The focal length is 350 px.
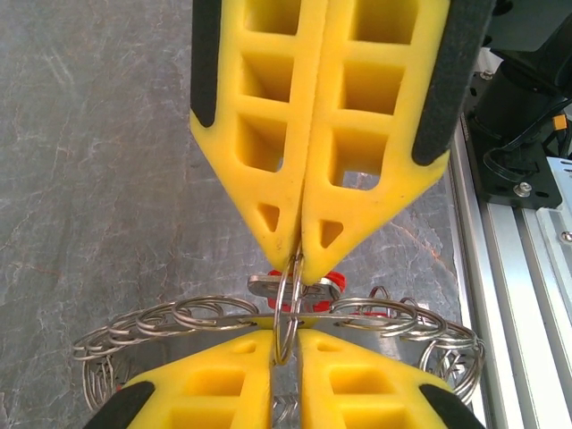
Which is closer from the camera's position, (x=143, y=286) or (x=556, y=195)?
(x=143, y=286)

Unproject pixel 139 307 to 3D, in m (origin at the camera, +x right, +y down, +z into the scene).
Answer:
(-0.098, 0.064, 0.243)

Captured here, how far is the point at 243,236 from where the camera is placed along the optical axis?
0.28 m

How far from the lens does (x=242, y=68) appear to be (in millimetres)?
67

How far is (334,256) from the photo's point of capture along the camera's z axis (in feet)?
0.23

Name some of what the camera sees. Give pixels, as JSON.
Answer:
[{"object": "keys", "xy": [266, 286]}]

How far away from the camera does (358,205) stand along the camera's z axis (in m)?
0.07

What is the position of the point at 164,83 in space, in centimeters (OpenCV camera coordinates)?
(-13.3, -15.0, 39.7)

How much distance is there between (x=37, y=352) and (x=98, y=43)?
15.25 inches

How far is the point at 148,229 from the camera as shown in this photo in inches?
11.06

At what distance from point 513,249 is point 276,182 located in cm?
28.7

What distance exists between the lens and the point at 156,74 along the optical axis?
408mm

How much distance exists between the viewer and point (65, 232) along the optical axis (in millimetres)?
276

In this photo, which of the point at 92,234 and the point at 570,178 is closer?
the point at 92,234

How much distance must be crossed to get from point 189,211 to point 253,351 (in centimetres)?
22.9

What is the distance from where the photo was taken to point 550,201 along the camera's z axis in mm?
303

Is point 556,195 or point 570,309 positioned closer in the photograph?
point 570,309

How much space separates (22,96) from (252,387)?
446mm
